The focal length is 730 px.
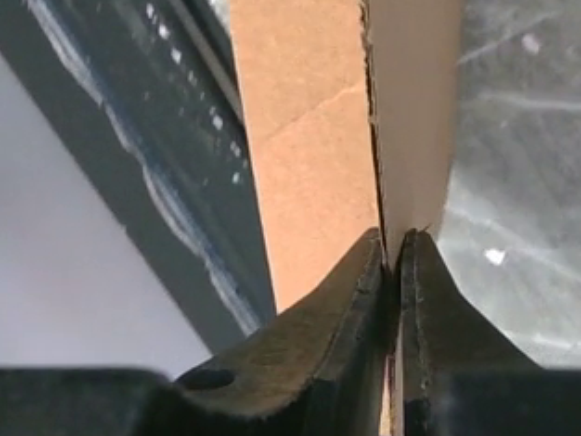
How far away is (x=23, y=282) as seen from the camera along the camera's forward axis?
56.9cm

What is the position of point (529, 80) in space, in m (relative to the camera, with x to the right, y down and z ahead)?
(0.095, -0.054, 0.277)

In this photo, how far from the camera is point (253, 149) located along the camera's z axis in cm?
14.8

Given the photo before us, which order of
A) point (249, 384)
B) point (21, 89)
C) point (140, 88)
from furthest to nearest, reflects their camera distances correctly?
point (21, 89), point (140, 88), point (249, 384)

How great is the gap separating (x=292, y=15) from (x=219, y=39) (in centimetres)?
23.7

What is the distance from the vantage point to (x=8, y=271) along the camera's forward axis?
57.1 centimetres

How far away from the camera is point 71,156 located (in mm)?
457

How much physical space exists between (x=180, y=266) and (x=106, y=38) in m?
0.142

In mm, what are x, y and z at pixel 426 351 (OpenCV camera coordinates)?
(16, 15, 85)

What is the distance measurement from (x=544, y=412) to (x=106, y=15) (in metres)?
0.380

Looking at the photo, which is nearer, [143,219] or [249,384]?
[249,384]

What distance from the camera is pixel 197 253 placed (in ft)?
1.451

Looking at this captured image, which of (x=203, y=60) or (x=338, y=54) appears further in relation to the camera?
(x=203, y=60)

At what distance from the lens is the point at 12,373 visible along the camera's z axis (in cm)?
3.8

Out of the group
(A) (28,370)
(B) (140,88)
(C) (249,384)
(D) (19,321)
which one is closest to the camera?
(A) (28,370)

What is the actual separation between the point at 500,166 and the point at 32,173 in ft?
1.008

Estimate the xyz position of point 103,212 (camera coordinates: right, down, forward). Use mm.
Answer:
(-111, -4, 470)

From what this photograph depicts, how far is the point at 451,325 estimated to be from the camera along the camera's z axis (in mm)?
93

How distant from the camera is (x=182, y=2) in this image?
1.163ft

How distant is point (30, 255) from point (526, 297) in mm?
352

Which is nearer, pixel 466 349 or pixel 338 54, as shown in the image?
pixel 466 349

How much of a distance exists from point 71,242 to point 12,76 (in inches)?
4.55

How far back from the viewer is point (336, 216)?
0.492 feet
